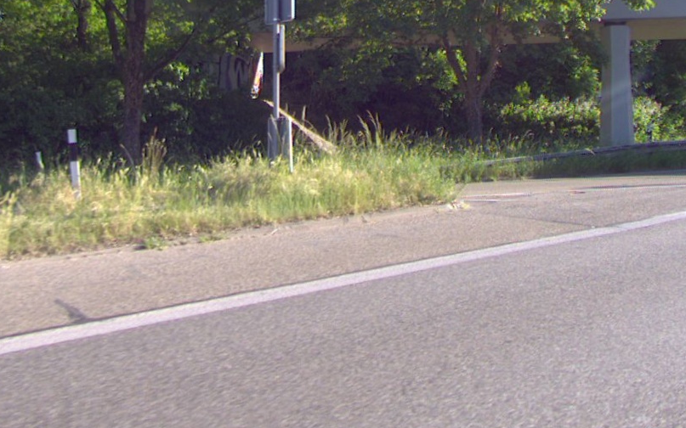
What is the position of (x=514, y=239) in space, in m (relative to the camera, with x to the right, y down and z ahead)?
(1.81, 0.24, 9.46)

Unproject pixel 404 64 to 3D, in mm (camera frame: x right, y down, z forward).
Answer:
(3017, -7114, 42013)

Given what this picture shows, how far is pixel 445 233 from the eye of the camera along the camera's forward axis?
995cm

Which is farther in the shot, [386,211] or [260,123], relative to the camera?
[260,123]

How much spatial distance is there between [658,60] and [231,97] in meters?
33.6

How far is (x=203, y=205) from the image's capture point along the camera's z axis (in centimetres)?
957

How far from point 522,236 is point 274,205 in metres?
2.88

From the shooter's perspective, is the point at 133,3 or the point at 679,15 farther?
the point at 679,15

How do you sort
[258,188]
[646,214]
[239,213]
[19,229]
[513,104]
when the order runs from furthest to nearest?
[513,104] > [646,214] > [258,188] > [239,213] > [19,229]

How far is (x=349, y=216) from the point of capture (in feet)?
36.1

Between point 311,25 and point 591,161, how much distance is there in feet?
31.6

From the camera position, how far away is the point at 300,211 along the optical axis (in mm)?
10603

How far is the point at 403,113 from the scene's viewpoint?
4449cm

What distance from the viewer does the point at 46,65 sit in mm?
22727

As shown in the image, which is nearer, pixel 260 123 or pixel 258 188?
pixel 258 188

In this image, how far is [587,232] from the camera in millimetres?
10190

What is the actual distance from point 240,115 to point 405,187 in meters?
15.8

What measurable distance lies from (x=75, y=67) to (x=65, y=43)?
3.57 m

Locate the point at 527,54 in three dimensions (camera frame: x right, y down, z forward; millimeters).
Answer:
(9823, -8240, 46058)

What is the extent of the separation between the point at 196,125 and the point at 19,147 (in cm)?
564

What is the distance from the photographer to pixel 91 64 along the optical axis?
24422 millimetres

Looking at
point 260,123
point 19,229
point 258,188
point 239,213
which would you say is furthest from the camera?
point 260,123

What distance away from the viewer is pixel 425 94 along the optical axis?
4188 centimetres
